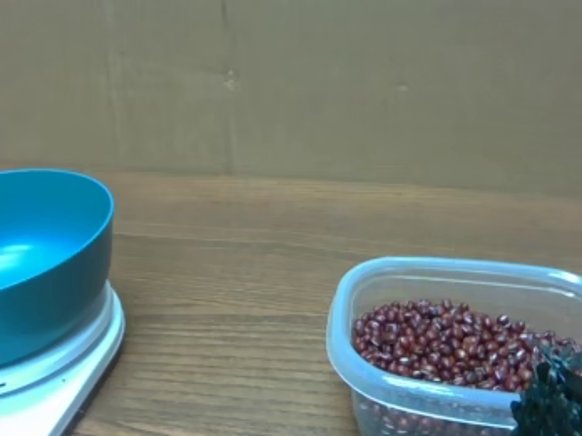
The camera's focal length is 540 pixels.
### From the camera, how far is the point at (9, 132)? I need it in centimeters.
Estimated at 67.9 cm.

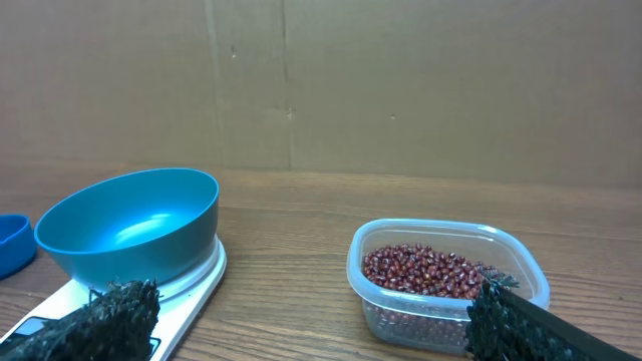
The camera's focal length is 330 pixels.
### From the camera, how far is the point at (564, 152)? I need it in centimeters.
Estimated at 54.8 cm.

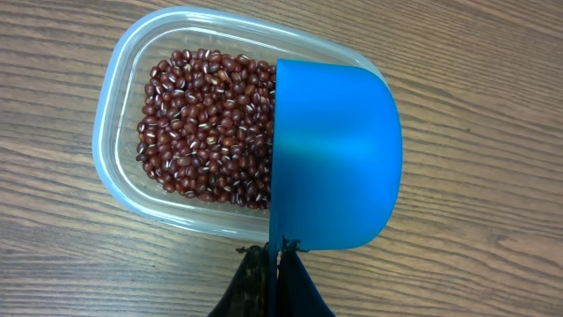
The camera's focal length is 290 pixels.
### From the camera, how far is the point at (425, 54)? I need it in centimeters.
Estimated at 25.1 cm.

